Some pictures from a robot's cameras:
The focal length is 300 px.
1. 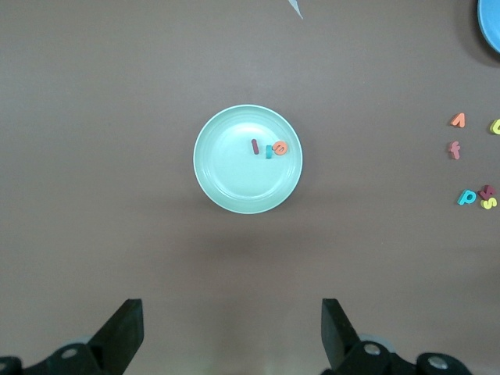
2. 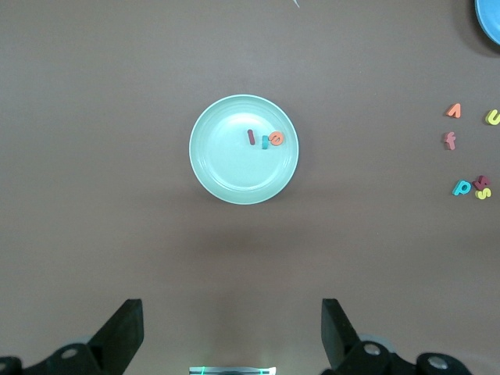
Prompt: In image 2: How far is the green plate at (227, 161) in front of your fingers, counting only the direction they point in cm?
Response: 41 centimeters.

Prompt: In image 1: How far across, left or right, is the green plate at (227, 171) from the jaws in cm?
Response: Left 4 centimeters.

